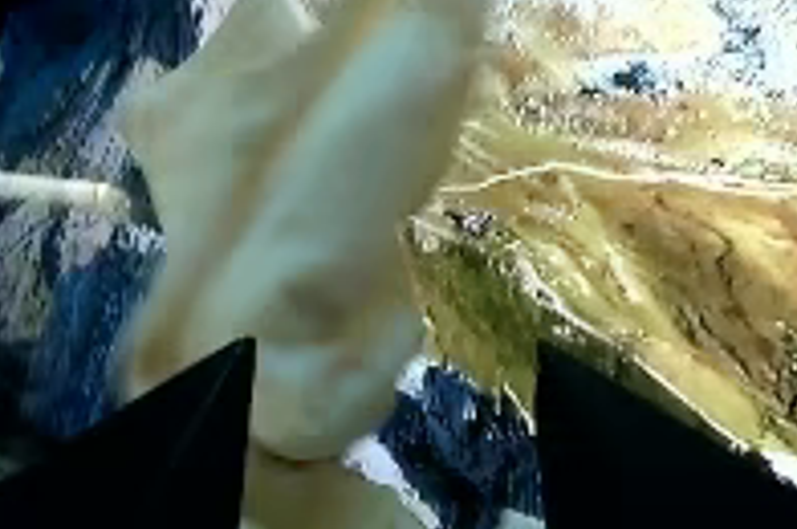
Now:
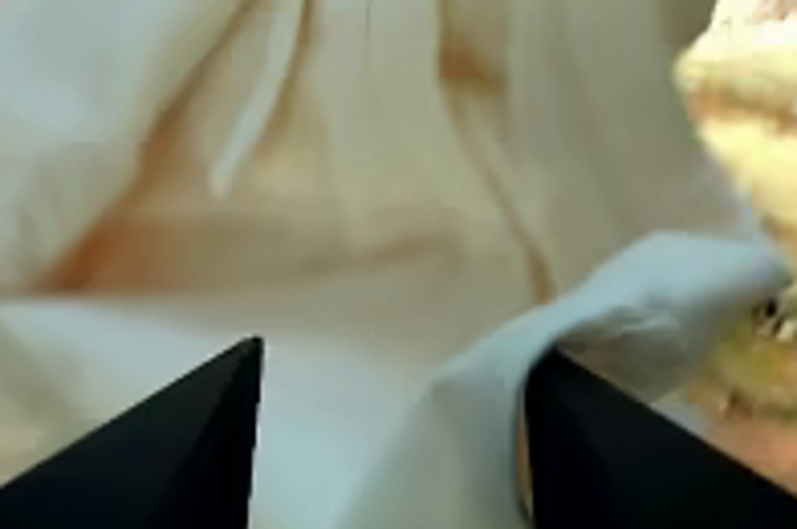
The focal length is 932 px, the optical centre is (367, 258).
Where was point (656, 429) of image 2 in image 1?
on the gripper
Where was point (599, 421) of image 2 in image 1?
on the gripper
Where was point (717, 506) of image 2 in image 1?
on the gripper
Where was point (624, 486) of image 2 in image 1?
on the gripper
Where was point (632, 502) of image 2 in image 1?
on the gripper
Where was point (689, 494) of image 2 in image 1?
on the gripper
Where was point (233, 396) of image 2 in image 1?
on the gripper
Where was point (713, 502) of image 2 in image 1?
on the gripper
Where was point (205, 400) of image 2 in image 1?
on the gripper
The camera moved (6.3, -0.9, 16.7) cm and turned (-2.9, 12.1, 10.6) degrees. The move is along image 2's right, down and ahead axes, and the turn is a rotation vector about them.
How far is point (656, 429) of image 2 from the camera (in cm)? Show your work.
Same point in image 1: it moves with the camera, so can't triangulate
Depth ≈ 12.6 cm
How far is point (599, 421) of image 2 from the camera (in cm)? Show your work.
Same point in image 1: it moves with the camera, so can't triangulate
Depth ≈ 12.9 cm
